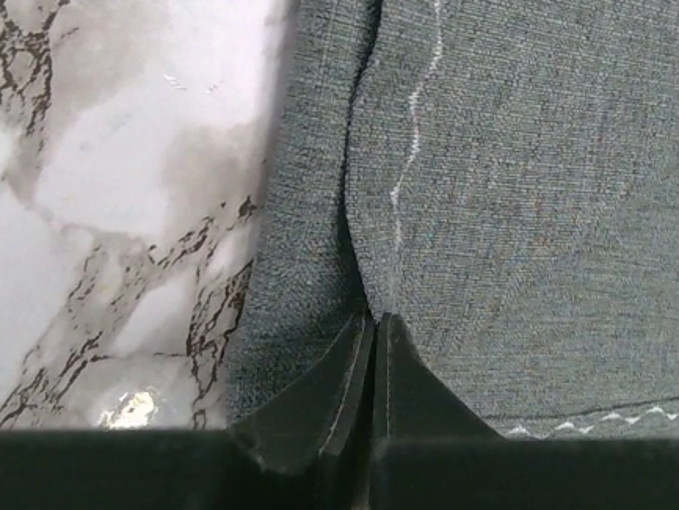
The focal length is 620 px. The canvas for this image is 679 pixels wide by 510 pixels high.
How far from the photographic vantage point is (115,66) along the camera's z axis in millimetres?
127

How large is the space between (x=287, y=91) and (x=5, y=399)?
0.090 meters

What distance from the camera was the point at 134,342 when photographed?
14.6cm

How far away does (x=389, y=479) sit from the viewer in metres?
0.032

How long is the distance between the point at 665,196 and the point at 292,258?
127mm

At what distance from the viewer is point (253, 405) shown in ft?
0.523

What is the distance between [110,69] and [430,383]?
0.088 metres

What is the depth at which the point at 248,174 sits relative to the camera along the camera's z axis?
14.3cm

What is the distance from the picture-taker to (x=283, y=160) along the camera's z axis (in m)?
0.142

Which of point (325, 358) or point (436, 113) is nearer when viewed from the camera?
point (325, 358)

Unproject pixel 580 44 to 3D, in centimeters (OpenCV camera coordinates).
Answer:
(6.6, -5.8, 16.2)

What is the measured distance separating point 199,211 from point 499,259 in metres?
0.083

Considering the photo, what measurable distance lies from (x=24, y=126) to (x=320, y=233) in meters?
0.065

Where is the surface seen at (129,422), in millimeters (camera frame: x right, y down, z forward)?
(-49, 40, 151)

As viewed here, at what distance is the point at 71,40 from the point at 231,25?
0.101ft

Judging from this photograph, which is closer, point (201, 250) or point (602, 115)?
point (201, 250)

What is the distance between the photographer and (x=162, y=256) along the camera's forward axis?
0.142 m

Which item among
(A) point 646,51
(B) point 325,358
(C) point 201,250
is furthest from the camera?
(A) point 646,51

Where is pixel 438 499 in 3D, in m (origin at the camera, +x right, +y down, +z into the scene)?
(0.005, 0.012, 0.031)

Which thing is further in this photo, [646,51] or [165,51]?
[646,51]

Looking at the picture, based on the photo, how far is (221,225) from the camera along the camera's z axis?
0.475 ft

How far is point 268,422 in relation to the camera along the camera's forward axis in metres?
0.083

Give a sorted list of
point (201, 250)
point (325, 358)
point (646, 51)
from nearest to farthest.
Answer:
point (325, 358) → point (201, 250) → point (646, 51)
